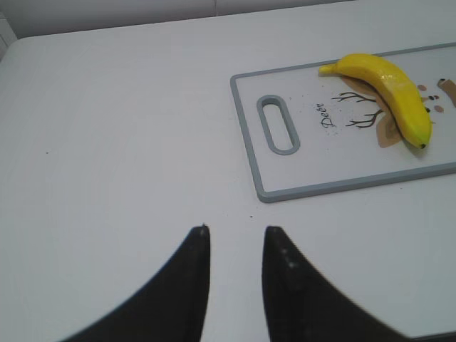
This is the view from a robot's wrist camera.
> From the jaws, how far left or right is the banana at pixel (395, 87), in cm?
right: 20.5 centimetres
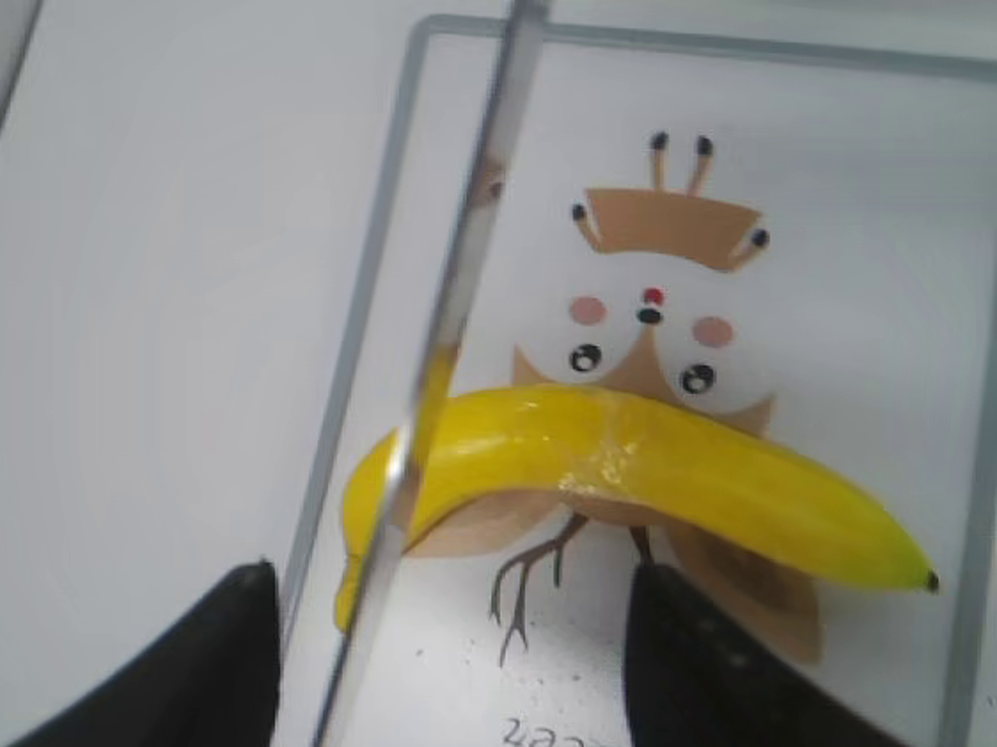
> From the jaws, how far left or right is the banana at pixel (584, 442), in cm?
right: 4.4 centimetres
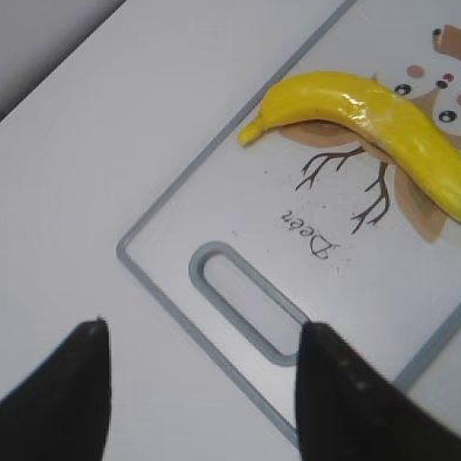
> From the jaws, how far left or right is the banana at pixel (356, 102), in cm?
right: 11.3 centimetres
